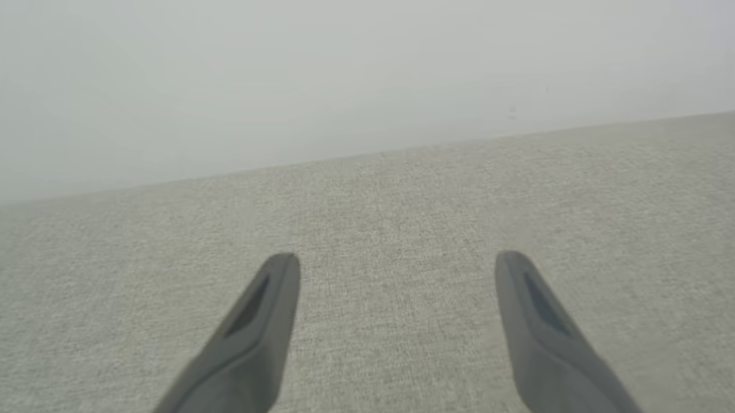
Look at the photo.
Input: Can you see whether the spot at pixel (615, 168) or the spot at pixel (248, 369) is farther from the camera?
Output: spot at pixel (615, 168)
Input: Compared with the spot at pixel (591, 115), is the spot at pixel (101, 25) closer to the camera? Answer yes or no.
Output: yes
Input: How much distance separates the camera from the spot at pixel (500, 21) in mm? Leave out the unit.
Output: 498
